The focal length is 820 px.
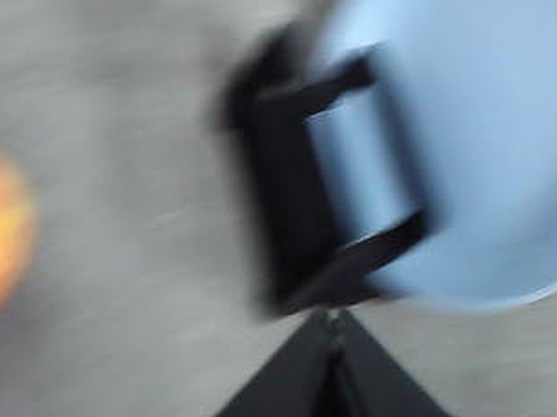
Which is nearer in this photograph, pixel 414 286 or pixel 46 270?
pixel 46 270

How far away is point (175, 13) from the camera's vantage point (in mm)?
474

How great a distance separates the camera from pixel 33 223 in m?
0.374

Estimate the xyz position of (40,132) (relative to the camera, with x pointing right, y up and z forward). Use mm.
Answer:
(-112, 36, 397)

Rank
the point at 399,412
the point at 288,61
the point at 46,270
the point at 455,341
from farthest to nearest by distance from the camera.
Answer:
the point at 455,341
the point at 288,61
the point at 46,270
the point at 399,412

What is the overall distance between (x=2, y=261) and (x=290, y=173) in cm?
14.4

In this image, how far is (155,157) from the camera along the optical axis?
0.420m

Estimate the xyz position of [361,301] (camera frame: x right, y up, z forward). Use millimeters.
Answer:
(43, -49, 432)

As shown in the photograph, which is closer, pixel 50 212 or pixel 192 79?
pixel 50 212

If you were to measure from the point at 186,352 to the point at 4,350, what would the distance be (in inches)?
3.03

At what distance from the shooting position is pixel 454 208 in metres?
0.419

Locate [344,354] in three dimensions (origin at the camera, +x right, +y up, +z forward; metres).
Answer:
(0.009, -0.020, 0.112)

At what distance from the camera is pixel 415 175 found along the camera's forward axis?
1.277ft

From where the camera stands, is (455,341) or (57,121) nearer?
(57,121)

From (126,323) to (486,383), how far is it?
200 millimetres

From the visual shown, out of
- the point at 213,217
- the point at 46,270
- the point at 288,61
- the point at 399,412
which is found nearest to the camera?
the point at 399,412

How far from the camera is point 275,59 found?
395 millimetres

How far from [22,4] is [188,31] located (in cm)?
9.0

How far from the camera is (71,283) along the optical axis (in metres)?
0.368

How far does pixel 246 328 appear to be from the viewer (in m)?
0.397

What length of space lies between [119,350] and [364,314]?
13.3 centimetres

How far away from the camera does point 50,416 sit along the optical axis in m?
0.338

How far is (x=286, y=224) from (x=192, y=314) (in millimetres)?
60
